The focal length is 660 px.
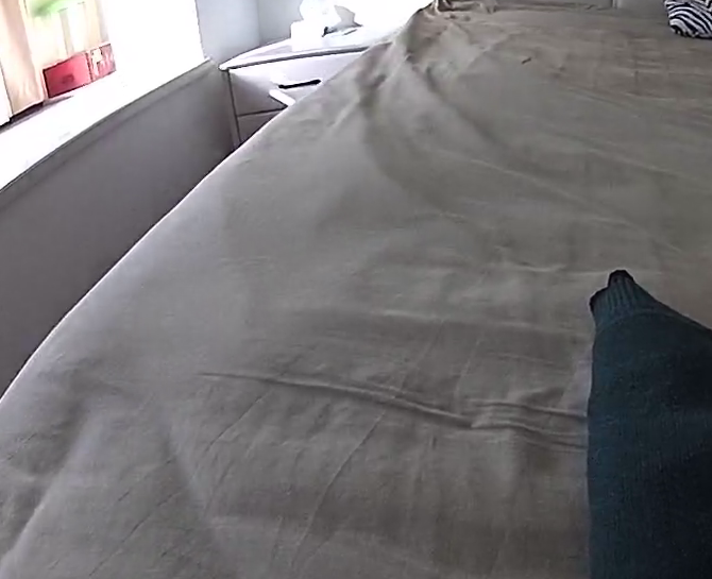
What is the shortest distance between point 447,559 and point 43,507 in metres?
0.22

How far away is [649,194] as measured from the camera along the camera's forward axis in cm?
52.4

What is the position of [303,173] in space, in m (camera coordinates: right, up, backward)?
(-0.056, 0.117, -0.649)

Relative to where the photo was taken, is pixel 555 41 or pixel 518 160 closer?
pixel 518 160

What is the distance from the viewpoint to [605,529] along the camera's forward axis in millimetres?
200

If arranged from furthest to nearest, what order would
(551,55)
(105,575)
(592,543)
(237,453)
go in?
(551,55)
(237,453)
(105,575)
(592,543)

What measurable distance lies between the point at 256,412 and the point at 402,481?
9.6cm

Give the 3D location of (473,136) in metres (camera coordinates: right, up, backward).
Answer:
(0.116, 0.168, -0.684)

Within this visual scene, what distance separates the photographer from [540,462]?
271 mm

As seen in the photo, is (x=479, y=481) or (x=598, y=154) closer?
(x=479, y=481)

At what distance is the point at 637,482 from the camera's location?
205mm

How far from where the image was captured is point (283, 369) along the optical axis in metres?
0.36

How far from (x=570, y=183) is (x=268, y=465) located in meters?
0.39

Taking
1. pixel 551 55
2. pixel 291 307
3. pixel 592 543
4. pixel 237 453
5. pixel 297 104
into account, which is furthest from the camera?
pixel 551 55

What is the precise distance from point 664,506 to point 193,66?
6.250 feet

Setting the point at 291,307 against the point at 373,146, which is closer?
the point at 291,307

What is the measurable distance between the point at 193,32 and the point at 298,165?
5.065 feet

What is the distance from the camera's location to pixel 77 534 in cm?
28.9

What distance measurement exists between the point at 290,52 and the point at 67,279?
926 millimetres

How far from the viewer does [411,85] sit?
919 mm

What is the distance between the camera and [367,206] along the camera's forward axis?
21.72 inches

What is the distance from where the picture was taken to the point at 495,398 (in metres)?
0.31

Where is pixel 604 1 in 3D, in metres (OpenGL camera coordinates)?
(0.621, 0.874, -1.664)
